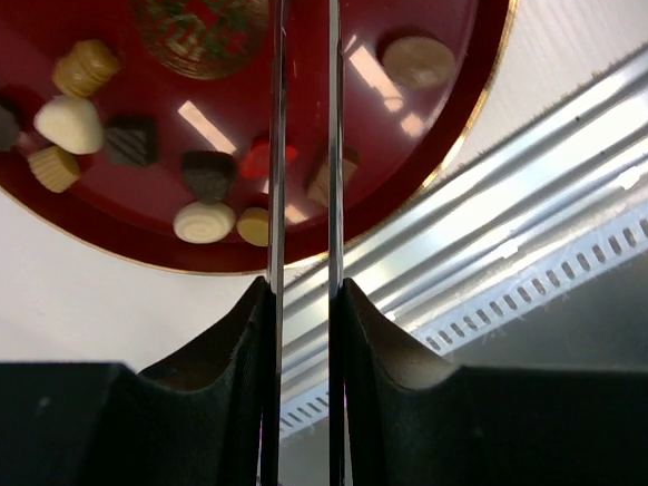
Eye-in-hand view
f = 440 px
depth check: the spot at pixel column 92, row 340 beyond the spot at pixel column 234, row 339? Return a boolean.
true
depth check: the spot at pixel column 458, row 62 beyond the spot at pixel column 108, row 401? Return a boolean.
true
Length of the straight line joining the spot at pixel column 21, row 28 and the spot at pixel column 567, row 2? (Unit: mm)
281
